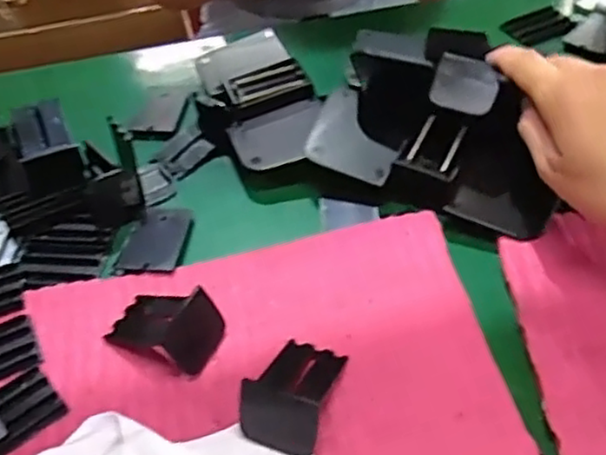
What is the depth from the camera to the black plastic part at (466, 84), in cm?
41.9
